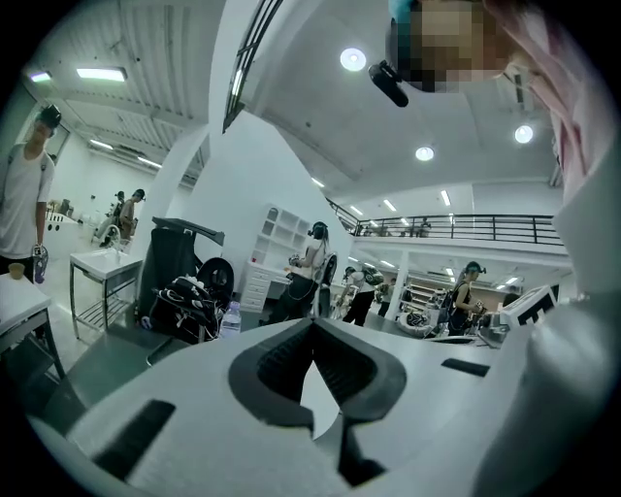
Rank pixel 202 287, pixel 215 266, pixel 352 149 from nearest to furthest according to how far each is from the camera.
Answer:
pixel 202 287 → pixel 215 266 → pixel 352 149

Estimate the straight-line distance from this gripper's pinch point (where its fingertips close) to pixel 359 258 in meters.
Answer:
6.56

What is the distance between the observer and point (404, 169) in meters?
4.75

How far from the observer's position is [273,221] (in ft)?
8.41

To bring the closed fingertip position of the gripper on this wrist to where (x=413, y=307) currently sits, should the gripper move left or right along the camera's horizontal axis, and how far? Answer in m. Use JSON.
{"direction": "right", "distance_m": 3.343}

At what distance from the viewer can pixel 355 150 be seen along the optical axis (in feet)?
16.26

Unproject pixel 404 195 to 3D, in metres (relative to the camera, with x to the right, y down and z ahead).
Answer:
(4.131, -2.257, 5.555)

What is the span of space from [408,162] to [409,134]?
1174 mm

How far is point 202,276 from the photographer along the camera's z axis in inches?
38.61

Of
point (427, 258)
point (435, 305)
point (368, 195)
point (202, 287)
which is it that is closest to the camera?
point (202, 287)

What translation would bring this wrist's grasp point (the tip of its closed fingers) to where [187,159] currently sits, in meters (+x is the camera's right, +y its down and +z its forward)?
(-1.489, -1.118, 1.198)

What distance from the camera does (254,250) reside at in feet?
8.00

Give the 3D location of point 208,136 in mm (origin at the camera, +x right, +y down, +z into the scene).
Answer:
(-1471, -1608, 1557)

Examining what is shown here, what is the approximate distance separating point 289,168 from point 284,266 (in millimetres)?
2047

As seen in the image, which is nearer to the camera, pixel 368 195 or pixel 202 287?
pixel 202 287

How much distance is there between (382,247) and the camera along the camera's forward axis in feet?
16.41

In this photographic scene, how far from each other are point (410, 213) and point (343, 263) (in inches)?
191.73

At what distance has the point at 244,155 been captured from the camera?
2.36m

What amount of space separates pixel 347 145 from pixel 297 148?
2164mm

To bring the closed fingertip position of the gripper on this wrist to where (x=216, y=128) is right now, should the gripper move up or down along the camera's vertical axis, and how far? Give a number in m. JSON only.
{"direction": "up", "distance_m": 1.861}

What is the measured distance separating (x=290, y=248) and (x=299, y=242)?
9.18 inches

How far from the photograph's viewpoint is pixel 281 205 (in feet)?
9.16

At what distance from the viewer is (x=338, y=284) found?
3.30 metres

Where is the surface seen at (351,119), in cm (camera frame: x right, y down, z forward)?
(138.0, -418.0, 379.8)

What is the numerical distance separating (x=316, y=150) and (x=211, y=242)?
589.2 centimetres

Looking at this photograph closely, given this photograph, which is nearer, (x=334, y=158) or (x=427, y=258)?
(x=427, y=258)

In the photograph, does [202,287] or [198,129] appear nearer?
[202,287]
